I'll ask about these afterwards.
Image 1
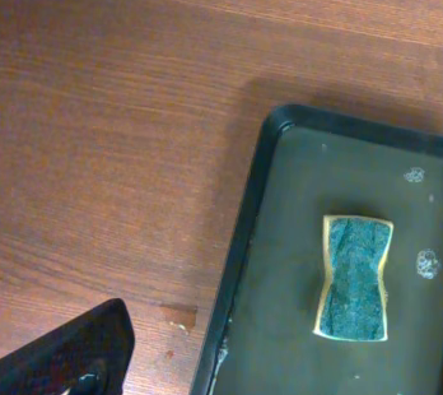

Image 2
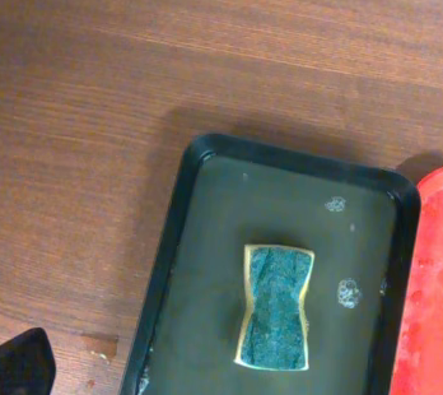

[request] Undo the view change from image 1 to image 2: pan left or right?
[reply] Left.
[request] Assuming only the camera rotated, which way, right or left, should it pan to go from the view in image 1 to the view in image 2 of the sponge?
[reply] Right.
